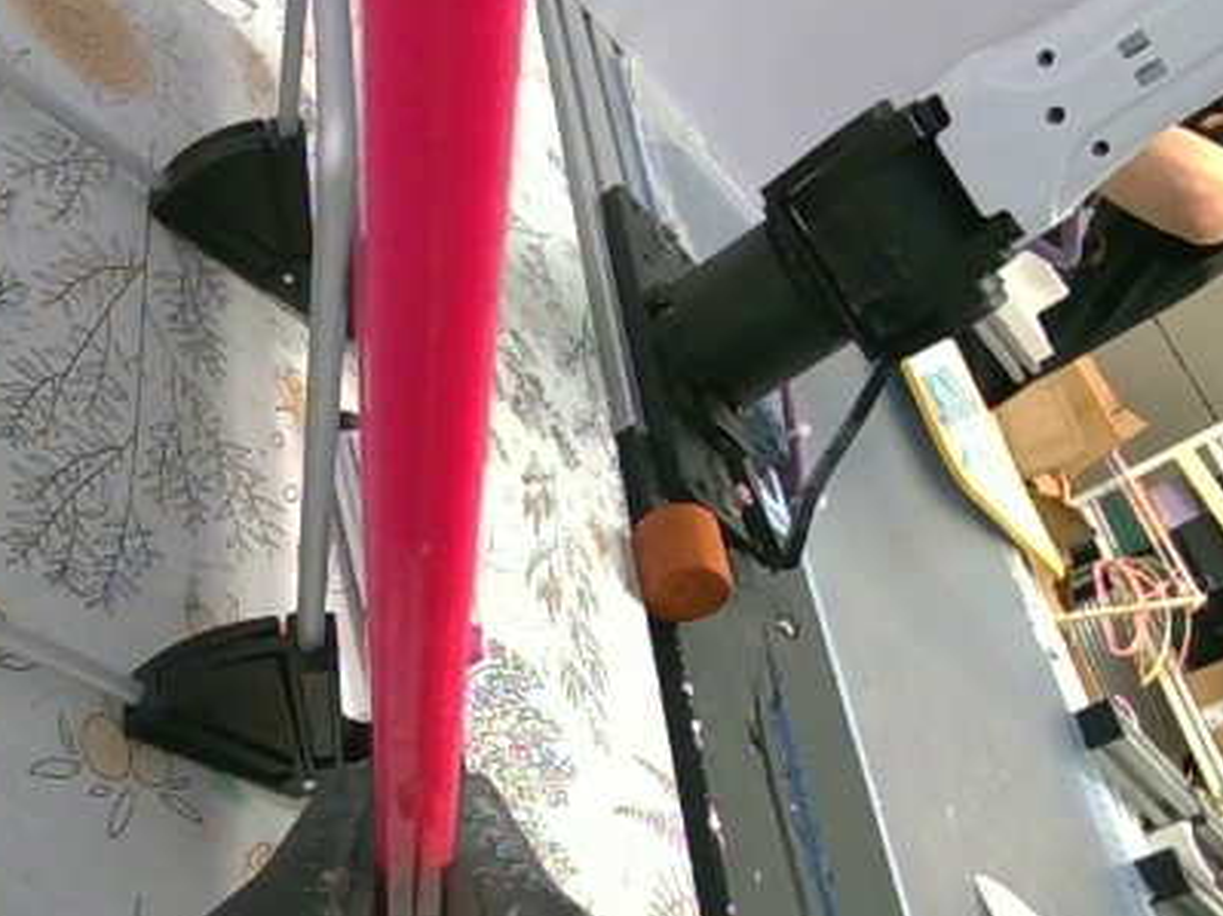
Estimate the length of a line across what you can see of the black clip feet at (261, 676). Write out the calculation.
Actual size ≈ 3.0 cm
Endpoints: (235, 773), (276, 622)
Apparent size = √((276 - 235)² + (773 - 622)²) = 156 px
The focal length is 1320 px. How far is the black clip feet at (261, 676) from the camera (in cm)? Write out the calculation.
Distance from the camera = focal length · actual size / apparent size = 1320 · 3.0 / 156 = 25.4 cm
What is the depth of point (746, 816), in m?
0.424
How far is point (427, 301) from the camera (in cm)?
6.2
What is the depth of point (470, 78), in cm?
5.3
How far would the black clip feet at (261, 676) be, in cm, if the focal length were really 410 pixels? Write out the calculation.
Distance from the camera = focal length · actual size / apparent size = 410 · 3.0 / 156 = 7.9 cm
